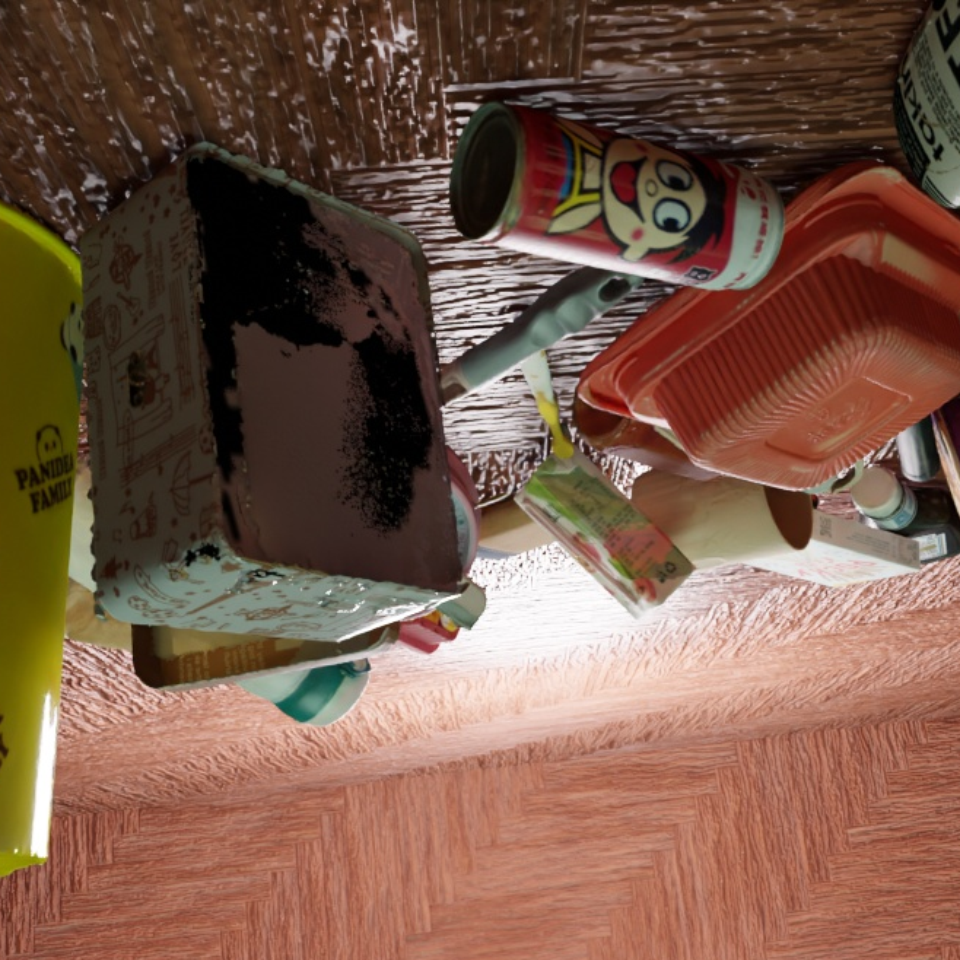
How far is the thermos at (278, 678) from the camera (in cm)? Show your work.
Edges: (70, 538), (364, 694)
Real size parallel to the image plane ≈ 20.7 cm
Size in pixels = sqrt((364 - 70)^2 + (694 - 538)^2) = 333 px
Focal length ≈ 1340 px
Depth = focal length * real size / size in pixels = 1340 * 20.7 / 333 = 83.3 cm
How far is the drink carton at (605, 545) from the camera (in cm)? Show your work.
Edges: (538, 466), (671, 594)
Real size parallel to the image plane ≈ 12.4 cm
Size in pixels = sqrt((671 - 538)^2 + (594 - 466)^2) = 185 px
Depth = focal length * real size / size in pixels = 1340 * 12.4 / 185 = 89.8 cm
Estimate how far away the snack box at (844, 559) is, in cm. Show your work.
Edges: (747, 563), (919, 568)
Real size parallel to the image plane ≈ 13.5 cm
Size in pixels = sqrt((919 - 747)^2 + (568 - 563)^2) = 172 px
Depth = focal length * real size / size in pixels = 1340 * 13.5 / 172 = 105.2 cm
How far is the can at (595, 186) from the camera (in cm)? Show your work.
Edges: (453, 160), (782, 241)
Real size parallel to the image plane ≈ 13.7 cm
Size in pixels = sqrt((782 - 453)^2 + (241 - 160)^2) = 339 px
Depth = focal length * real size / size in pixels = 1340 * 13.7 / 339 = 54.2 cm
